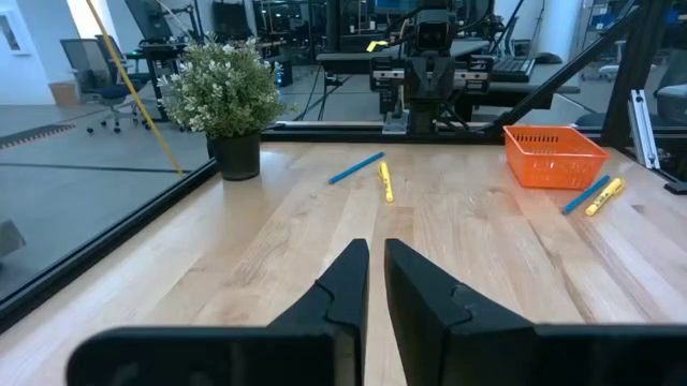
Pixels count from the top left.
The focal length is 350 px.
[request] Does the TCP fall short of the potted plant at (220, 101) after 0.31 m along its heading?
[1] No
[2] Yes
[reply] 2
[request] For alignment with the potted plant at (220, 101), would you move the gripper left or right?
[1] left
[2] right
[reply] 1
